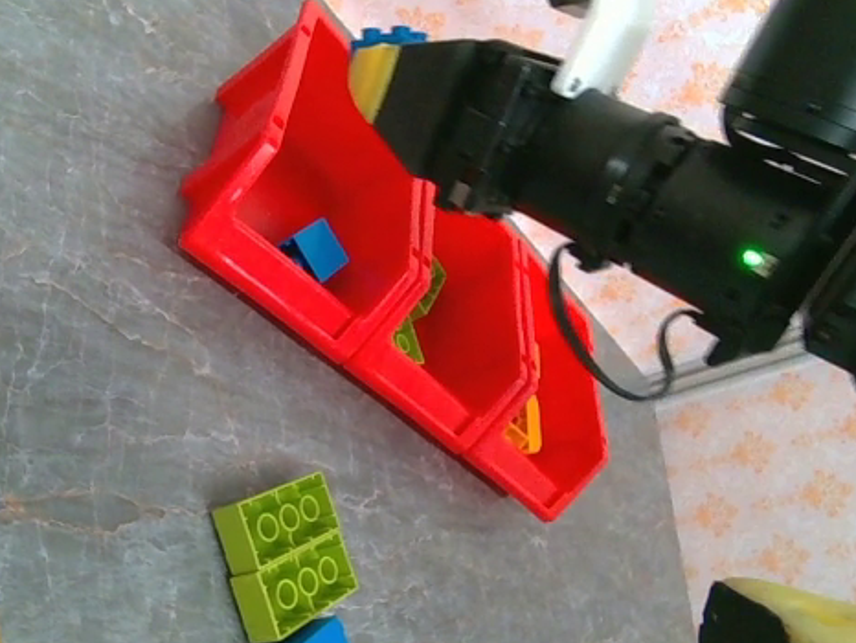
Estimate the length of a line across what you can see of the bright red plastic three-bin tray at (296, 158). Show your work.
Actual size ≈ 38.2 cm
Edges: (217, 93), (592, 476)
Size in the image = √((592 - 217)² + (476 - 93)²) = 536 px
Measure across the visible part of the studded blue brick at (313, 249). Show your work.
Actual size ≈ 3.2 cm
Edges: (300, 230), (331, 275)
Size in the image = √((331 - 300)² + (275 - 230)²) = 55 px
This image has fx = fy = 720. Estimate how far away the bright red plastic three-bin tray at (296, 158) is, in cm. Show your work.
Distance from the camera = focal length · actual size / size in the image = 720 · 38.2 / 536 = 51.3 cm
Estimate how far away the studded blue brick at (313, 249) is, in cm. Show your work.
Distance from the camera = focal length · actual size / size in the image = 720 · 3.2 / 55 = 41.9 cm
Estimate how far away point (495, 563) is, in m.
0.523
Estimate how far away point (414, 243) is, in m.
0.423
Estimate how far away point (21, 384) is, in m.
0.293
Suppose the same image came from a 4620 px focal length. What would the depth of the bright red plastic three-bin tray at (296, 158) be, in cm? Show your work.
Distance from the camera = focal length · actual size / size in the image = 4620 · 38.2 / 536 = 329.3 cm
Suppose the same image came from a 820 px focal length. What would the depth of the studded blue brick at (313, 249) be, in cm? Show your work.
Distance from the camera = focal length · actual size / size in the image = 820 · 3.2 / 55 = 47.7 cm
